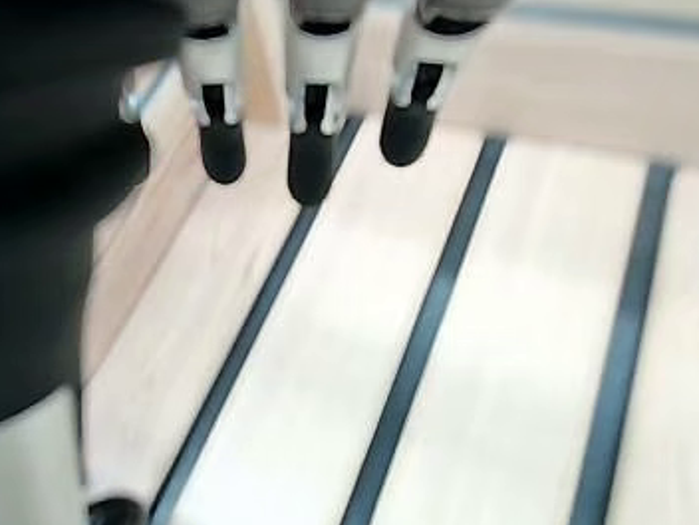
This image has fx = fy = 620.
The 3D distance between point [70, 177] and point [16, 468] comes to 4.0 cm.
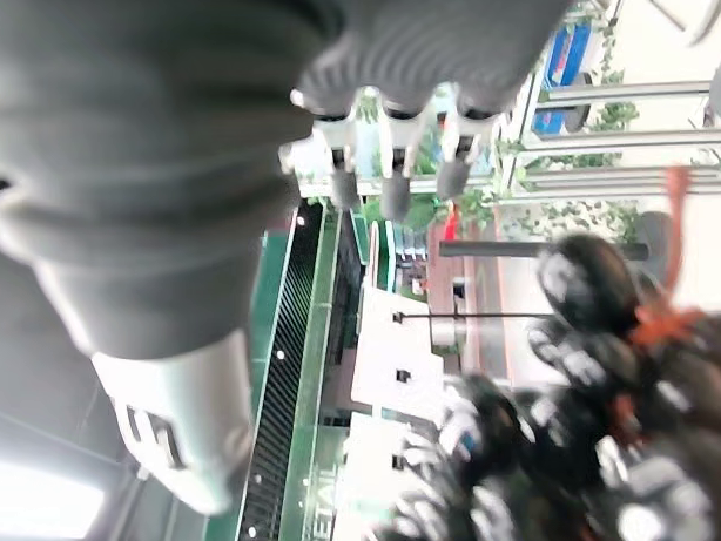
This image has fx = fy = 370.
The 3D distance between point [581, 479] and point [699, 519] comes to 3.1 cm.
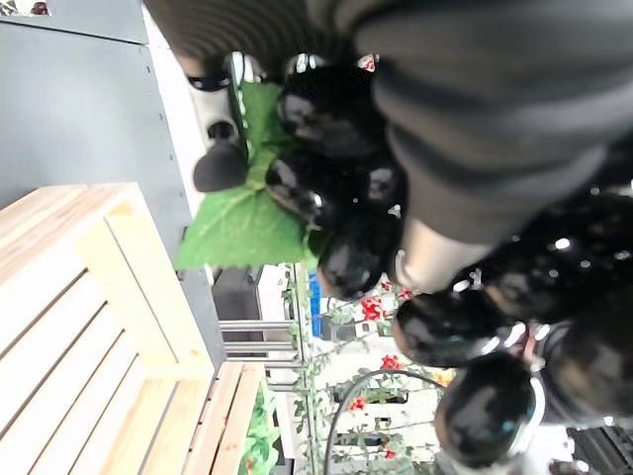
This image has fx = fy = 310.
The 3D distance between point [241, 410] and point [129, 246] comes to 54.2 cm.
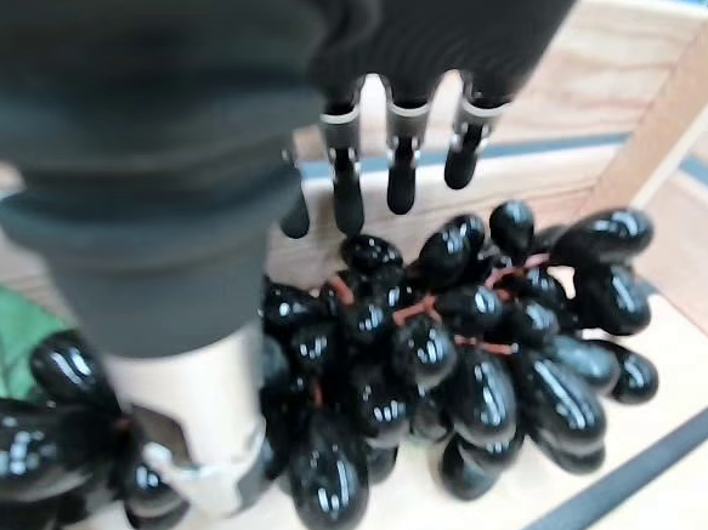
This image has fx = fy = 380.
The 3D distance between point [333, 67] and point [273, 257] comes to 11.3 cm.
